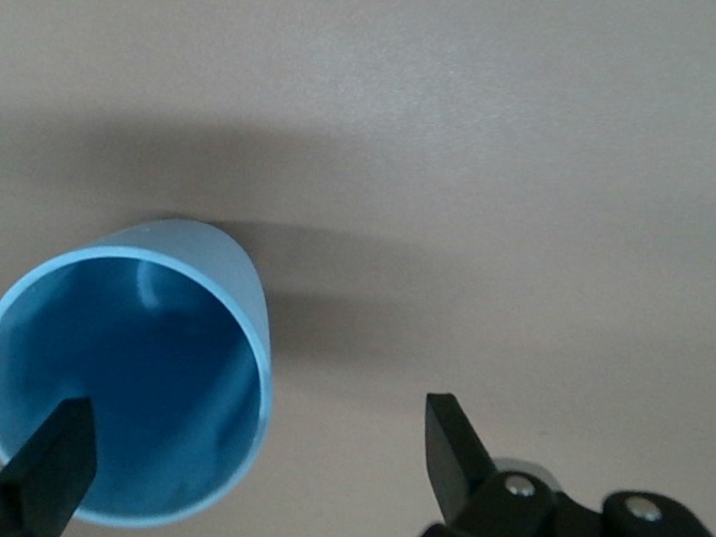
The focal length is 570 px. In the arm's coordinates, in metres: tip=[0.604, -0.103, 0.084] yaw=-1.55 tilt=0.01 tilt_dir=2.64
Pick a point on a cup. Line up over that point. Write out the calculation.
Cup: at (125, 382)
Where the gripper would land: (260, 406)
Error right in the image ≈ -0.051 m
Error up in the image ≈ -0.010 m, after correcting for the viewing angle (in raw pixels, the point is above the landing spot)
Image right, in the arm's axes = (cos(yaw), sin(yaw)) = (cos(-1.55), sin(-1.55)) = (0.021, -1.000)
Image up, in the arm's axes = (-sin(yaw), cos(yaw)) = (1.000, 0.021)
Move = error right × image right + error up × image up = -0.051 × (0.021, -1.000) + (-0.010) × (1.000, 0.021) = (-0.011, 0.051) m
New position = tip + move = (0.604, -0.103) + (-0.011, 0.051) = (0.593, -0.052) m
Distance to move = √((-0.011)² + 0.051²) = 0.052 m
Lined up before the move (within 0.02 m)? 0.052 ≥ 0.02, so no
